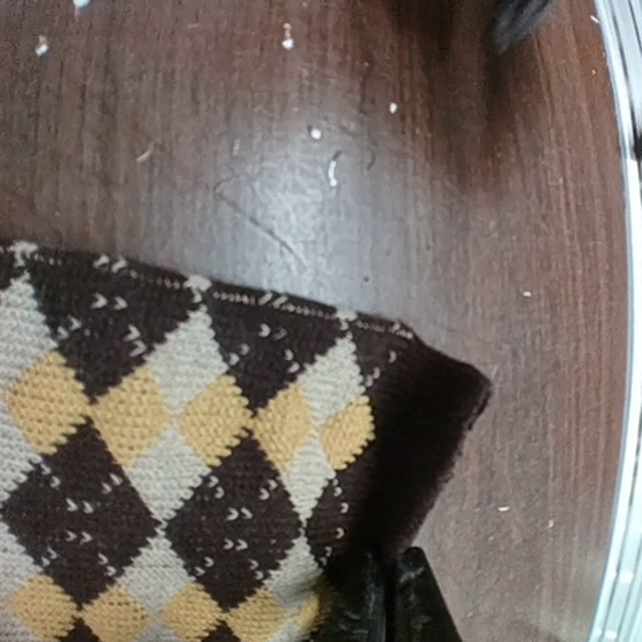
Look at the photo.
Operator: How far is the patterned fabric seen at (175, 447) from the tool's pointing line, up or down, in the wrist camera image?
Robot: 44 mm up
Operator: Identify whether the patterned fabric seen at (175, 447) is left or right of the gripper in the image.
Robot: left
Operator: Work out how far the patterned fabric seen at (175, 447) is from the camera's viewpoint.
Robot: 65 mm
